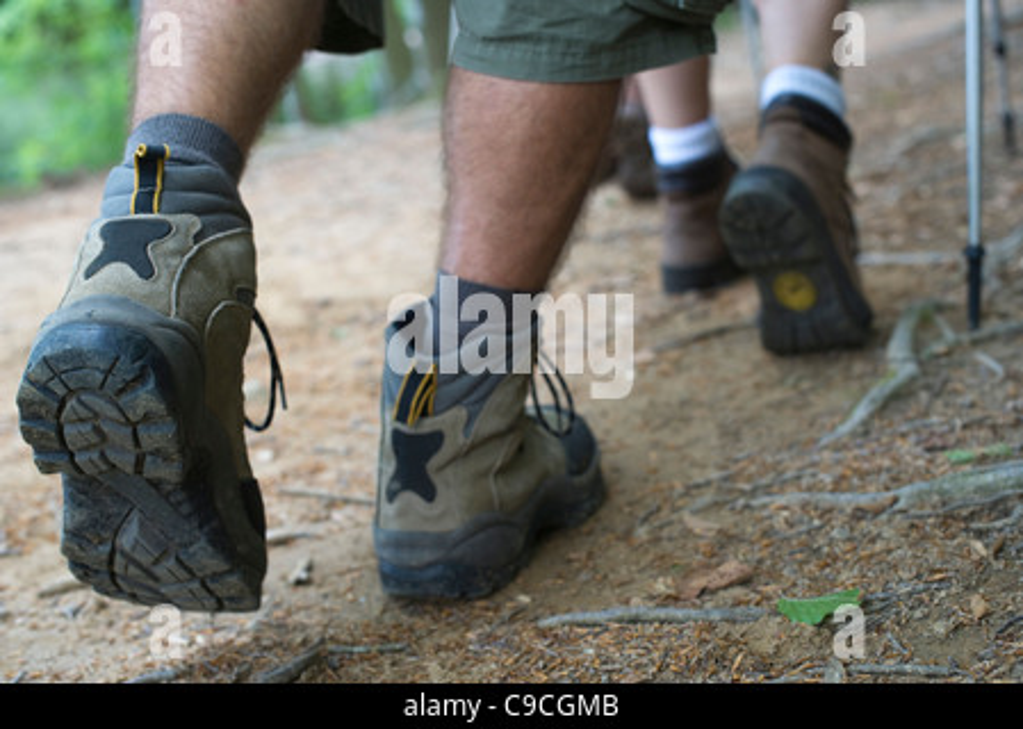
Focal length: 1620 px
The picture puts the shoelace at (272,377) at a depth of 110 cm.
The true length of the dry twig at (652,616), not its pixel size, is 14 cm.
